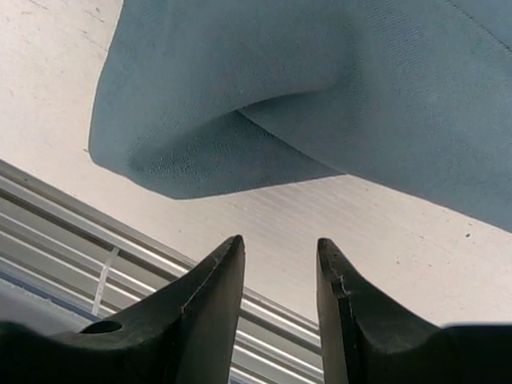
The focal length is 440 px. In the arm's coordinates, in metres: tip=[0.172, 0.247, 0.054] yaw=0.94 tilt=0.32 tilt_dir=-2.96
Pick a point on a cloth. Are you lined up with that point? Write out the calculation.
Cloth: pixel (461, 64)
Spot straight below the gripper: (302, 186)
Offset right in the image ≈ 0.049 m
Offset up in the image ≈ 0.055 m
Image right, in the arm's axes = (cos(yaw), sin(yaw)) = (cos(0.94), sin(0.94)) = (0.590, 0.808)
Image up, in the arm's axes = (-sin(yaw), cos(yaw)) = (-0.808, 0.590)
Move = offset right × image right + offset up × image up = 0.049 × (0.590, 0.808) + 0.055 × (-0.808, 0.590) = (-0.016, 0.072) m
Goal = tip + move = (0.172, 0.247) + (-0.016, 0.072) = (0.156, 0.319) m
Length of the move = √((-0.016)² + 0.072²) = 0.074 m
Lined up (within 0.02 m)? 0.074 ≥ 0.02, so no
